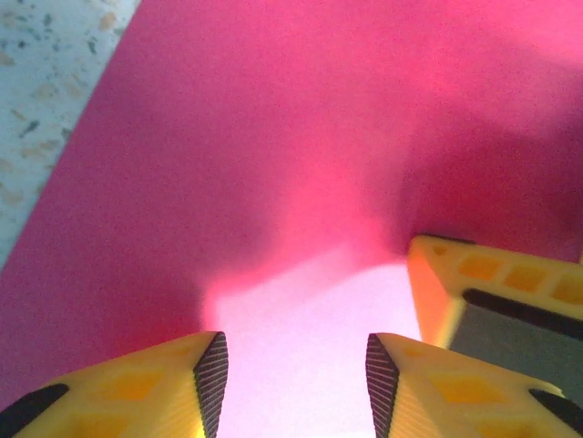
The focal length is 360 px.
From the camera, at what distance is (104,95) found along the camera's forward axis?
0.07 meters

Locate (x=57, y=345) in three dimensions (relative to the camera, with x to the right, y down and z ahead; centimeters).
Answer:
(-5.0, 2.7, 7.6)

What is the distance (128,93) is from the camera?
68 mm

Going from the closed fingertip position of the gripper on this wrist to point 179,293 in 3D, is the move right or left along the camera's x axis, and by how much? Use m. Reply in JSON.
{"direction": "left", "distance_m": 0.029}

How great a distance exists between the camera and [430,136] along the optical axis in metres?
0.12

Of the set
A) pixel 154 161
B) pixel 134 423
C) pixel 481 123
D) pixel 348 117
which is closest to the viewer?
pixel 134 423

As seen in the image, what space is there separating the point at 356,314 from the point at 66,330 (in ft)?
0.31

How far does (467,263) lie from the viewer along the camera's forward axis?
0.10 m

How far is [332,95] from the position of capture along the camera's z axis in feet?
0.31

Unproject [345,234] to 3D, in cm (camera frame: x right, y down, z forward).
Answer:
(1.8, 0.5, 11.6)

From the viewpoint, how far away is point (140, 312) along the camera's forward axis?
0.276 feet

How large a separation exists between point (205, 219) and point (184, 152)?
0.02 meters

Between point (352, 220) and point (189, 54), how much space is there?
0.07 meters

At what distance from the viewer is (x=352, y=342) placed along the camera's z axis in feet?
0.45

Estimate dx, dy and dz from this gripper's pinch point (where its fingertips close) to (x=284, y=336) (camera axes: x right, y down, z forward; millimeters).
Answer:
(-3, 4, 23)

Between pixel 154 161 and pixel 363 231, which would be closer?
pixel 154 161

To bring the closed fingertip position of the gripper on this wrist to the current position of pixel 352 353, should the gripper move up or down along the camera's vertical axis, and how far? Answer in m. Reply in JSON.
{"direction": "down", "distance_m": 0.019}

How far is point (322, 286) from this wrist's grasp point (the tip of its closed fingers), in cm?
2.9

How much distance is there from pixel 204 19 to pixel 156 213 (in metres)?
0.04

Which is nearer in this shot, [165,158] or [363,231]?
[165,158]

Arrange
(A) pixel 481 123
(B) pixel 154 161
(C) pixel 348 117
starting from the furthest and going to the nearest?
(A) pixel 481 123
(C) pixel 348 117
(B) pixel 154 161

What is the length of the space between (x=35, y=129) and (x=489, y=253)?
4.49 inches

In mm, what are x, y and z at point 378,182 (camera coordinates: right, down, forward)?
(28, -12, 116)

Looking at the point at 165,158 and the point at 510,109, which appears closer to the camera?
the point at 165,158

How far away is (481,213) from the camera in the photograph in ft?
0.44

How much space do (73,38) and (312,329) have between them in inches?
4.07

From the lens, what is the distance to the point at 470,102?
12.1cm
